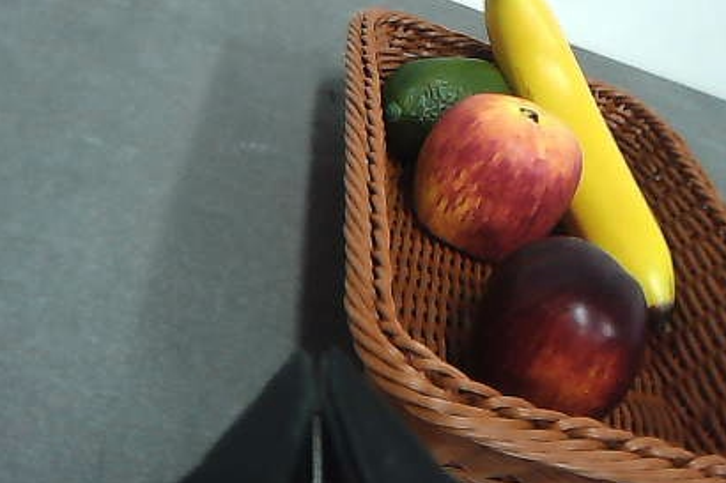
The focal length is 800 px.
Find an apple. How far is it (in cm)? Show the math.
Position in the image: (500, 163)
Edge pixels: (459, 248), (532, 102)
Apparent span = sqrt((532 - 459)**2 + (248 - 102)**2) = 163 px
True span ~ 7.2 cm
Depth = focal length * true span / apparent span = 800 * 7.2 / 163 = 35.3 cm
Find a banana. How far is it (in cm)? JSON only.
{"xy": [610, 214], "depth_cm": 37.4}
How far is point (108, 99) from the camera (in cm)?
38.6
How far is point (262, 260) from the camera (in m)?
0.330
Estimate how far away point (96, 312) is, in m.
0.276
